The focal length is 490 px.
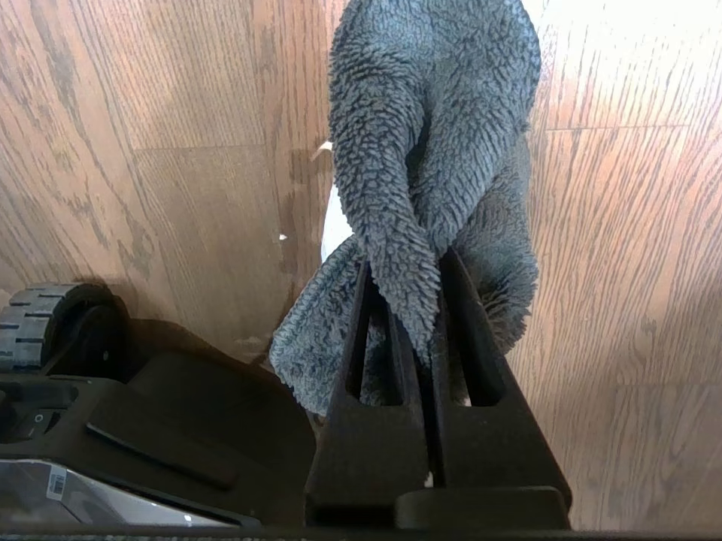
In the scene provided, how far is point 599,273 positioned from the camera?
521mm

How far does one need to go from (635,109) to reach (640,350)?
0.30 metres

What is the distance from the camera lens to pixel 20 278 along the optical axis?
0.55m

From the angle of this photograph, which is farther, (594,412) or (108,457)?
(594,412)

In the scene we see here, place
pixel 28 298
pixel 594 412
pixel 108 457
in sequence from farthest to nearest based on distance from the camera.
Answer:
pixel 594 412
pixel 28 298
pixel 108 457

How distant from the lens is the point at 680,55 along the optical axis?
1.346ft

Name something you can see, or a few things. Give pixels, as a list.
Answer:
- grey terry cloth (429, 113)

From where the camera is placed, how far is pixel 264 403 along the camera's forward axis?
1.837 feet

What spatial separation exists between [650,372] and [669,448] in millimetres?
145

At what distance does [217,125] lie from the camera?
0.45 metres

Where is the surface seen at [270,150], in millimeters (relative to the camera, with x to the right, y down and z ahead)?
(-85, -113, 461)

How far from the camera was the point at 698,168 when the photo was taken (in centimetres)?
46.3

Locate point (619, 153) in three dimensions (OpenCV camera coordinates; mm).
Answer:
(246, -111, 454)

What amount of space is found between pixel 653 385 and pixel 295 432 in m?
0.45

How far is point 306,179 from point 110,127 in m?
0.19

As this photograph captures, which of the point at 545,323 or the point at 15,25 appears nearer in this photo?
the point at 15,25

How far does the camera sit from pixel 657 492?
692 mm

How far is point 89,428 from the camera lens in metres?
0.37
